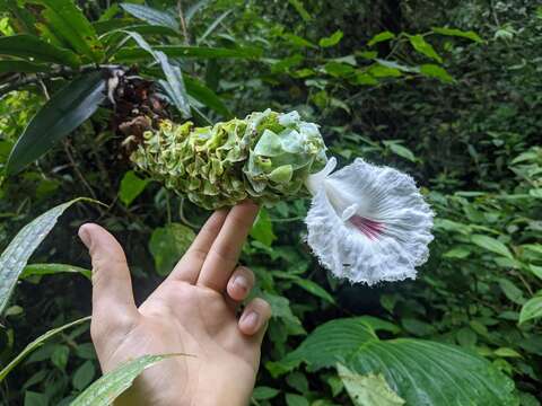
Q1. How wide is the white flower, for grasping purposes? In centimetres, please.
A1. 8.1 centimetres

